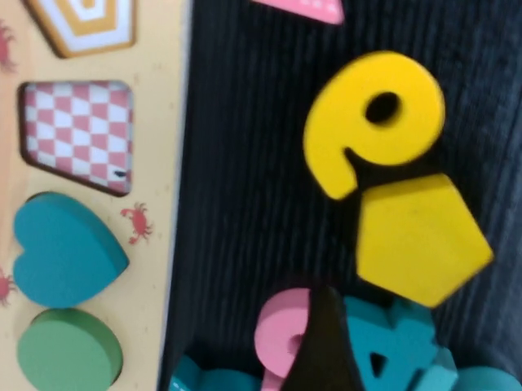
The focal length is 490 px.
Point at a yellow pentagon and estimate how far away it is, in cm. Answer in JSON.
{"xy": [422, 244], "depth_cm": 12.9}
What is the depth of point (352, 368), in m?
0.079
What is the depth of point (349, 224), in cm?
14.3
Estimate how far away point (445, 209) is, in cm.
12.5
